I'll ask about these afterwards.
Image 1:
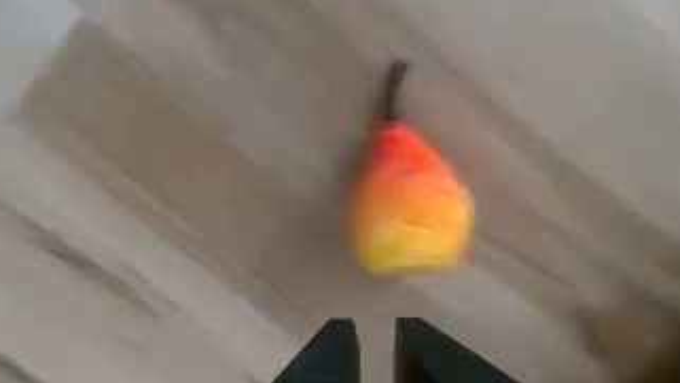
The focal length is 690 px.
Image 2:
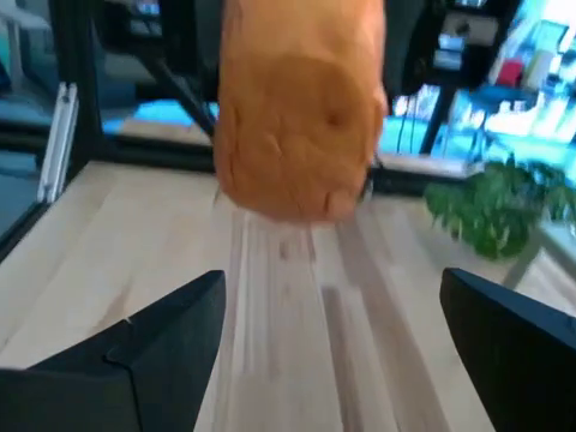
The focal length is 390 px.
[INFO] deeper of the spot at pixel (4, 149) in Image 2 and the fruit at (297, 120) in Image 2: the spot at pixel (4, 149) in Image 2
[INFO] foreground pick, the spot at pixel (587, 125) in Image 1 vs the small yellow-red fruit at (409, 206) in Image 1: the small yellow-red fruit at (409, 206) in Image 1
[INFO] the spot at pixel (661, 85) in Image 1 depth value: 0.183 m
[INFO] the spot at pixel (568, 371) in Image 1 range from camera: 0.203 m
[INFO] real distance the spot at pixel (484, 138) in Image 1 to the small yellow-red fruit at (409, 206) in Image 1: 0.036 m
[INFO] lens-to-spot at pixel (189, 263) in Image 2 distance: 0.426 m
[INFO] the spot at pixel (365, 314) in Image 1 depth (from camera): 0.193 m
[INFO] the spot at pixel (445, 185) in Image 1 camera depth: 0.163 m
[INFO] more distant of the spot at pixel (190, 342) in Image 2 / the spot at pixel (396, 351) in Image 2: the spot at pixel (396, 351) in Image 2
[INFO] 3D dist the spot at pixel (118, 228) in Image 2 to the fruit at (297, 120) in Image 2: 0.417 m
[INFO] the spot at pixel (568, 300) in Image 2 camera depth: 0.466 m
